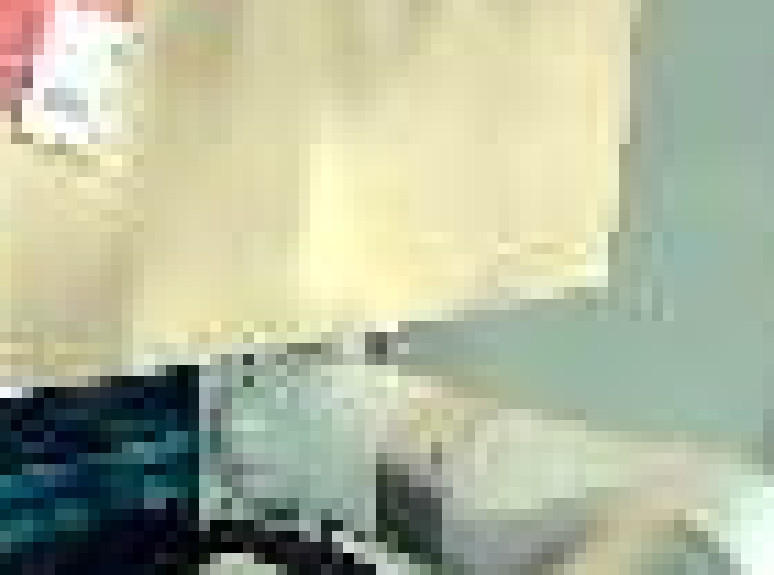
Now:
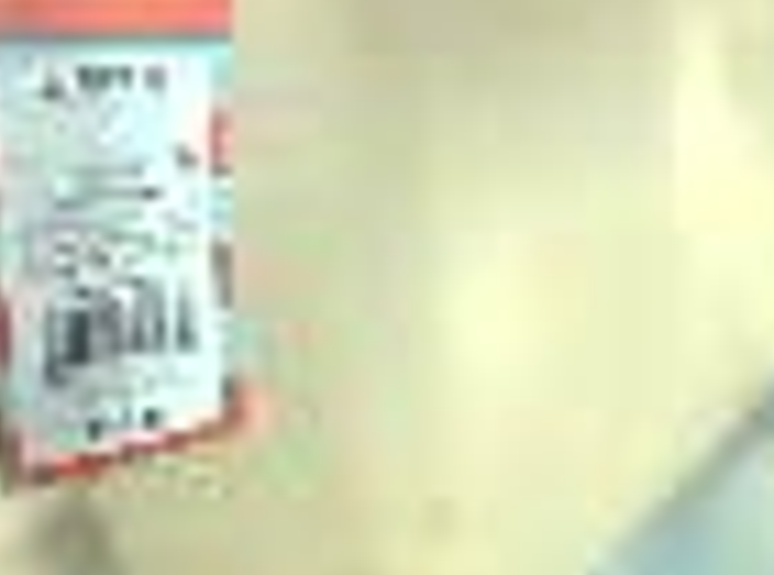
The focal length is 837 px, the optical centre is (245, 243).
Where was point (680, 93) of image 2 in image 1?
[320, 127]
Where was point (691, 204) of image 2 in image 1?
[317, 183]
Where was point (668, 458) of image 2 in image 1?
[284, 317]
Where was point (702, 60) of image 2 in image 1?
[339, 118]
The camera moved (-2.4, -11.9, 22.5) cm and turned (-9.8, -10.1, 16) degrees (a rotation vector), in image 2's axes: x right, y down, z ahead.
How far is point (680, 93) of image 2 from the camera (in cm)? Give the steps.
Match in image 1: (320, 127)
Lens distortion: too large to triangulate
Depth by eye ≈ 19.9 cm
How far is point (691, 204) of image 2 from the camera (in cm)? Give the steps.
Match in image 1: (317, 183)
Lens distortion: too large to triangulate
Depth by eye ≈ 21.1 cm
